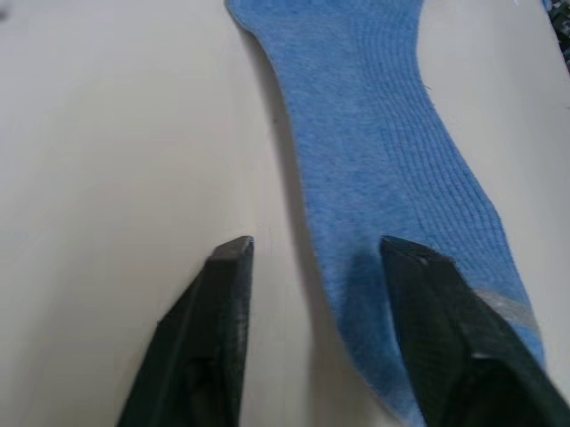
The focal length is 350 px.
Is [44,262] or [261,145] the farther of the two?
[261,145]

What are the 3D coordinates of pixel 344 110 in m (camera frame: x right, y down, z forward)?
(0.020, -0.035, 0.122)

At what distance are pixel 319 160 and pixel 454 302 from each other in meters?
0.059

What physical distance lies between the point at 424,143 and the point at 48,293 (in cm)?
12.3

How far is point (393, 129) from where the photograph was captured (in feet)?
0.408

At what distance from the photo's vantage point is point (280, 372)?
8.8cm

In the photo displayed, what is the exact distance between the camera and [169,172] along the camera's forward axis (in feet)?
0.355

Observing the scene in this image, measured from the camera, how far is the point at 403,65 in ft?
0.471

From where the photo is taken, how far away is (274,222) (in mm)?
108

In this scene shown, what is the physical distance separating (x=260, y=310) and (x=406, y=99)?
96 millimetres

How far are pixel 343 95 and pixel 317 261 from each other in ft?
0.204

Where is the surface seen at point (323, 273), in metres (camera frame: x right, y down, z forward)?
(0.010, 0.016, 0.095)

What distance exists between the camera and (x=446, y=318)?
6.2 cm

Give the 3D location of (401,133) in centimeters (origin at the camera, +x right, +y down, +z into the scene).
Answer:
(4.1, -2.8, 12.4)

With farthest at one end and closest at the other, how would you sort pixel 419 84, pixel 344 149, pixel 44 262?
pixel 419 84
pixel 344 149
pixel 44 262

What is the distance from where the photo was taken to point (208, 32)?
0.458 ft

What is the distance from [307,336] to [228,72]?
0.098 metres

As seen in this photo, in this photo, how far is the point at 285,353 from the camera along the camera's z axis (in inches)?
3.58

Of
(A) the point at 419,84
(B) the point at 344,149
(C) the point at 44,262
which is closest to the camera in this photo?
(C) the point at 44,262

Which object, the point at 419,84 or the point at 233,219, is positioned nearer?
the point at 233,219

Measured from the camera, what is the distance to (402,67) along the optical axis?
0.468 feet

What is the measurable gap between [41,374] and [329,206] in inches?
3.19

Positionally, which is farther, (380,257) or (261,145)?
(261,145)
